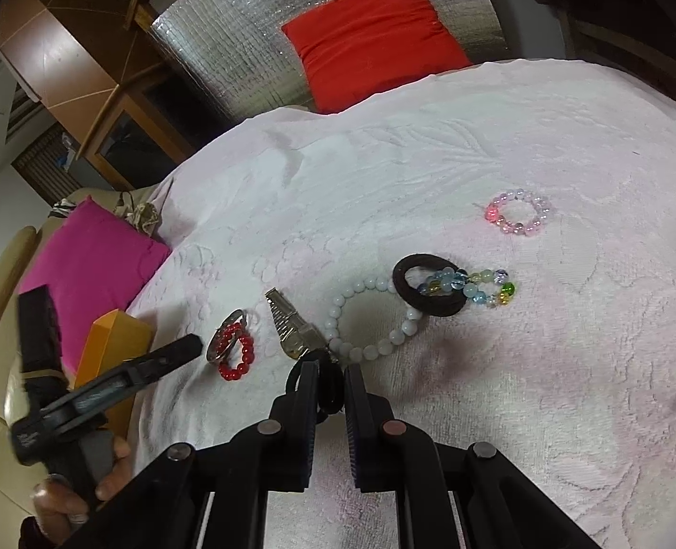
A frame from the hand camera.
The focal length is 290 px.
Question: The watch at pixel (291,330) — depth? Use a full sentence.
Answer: From the lens, the watch at pixel (291,330) is about 223 millimetres away.

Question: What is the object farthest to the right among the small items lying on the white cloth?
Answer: A beaded bracelet

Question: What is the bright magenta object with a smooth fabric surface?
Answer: It is a cushion.

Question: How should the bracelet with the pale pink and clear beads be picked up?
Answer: It should be gripped gently by a section of its beads, so that the strand is neither stretched nor snapped.

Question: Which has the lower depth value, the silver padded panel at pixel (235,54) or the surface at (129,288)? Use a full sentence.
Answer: Of the silver padded panel at pixel (235,54) and the surface at (129,288), the shallower in depth is the surface at (129,288).

